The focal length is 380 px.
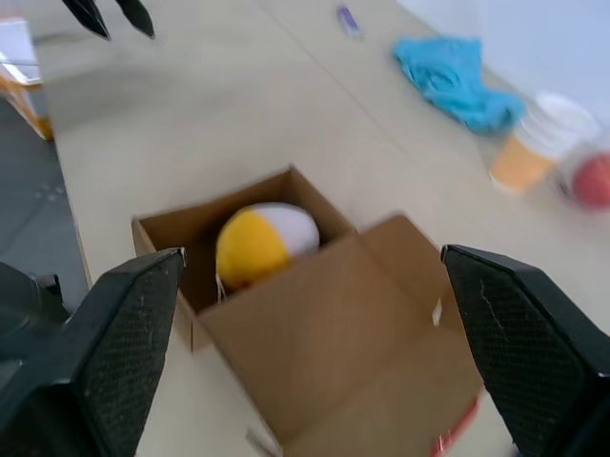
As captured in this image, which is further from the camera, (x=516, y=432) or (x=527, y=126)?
(x=527, y=126)

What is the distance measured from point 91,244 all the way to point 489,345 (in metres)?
0.321

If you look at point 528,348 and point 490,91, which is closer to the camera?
point 528,348

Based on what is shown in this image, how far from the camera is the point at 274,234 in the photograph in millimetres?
267

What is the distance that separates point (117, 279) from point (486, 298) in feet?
0.250

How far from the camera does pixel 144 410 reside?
0.245 ft

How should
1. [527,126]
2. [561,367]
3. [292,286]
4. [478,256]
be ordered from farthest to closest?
[527,126] > [292,286] > [478,256] > [561,367]

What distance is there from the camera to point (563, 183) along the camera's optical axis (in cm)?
52.7

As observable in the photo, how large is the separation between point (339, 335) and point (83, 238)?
0.765ft

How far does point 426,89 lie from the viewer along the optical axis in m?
0.575

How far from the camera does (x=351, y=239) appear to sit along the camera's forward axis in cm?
27.4

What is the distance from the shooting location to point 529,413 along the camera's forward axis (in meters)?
0.067

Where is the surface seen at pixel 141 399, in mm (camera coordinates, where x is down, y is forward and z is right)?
(34, 73, -31)

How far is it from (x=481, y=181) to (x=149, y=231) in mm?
422

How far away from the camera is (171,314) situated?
96mm

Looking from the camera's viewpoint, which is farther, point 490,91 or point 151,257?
point 490,91

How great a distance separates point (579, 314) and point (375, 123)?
1.594 feet

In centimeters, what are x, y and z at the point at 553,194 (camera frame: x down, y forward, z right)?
(-4.6, 51.1, 35.1)

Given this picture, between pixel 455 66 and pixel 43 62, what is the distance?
0.558 meters

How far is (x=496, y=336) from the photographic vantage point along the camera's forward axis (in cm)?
7.7

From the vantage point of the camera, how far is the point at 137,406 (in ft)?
0.233

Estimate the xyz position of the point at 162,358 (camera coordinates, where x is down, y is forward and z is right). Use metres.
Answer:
(0.030, 0.087, -0.032)

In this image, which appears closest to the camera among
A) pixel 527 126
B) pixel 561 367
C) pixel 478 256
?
pixel 561 367
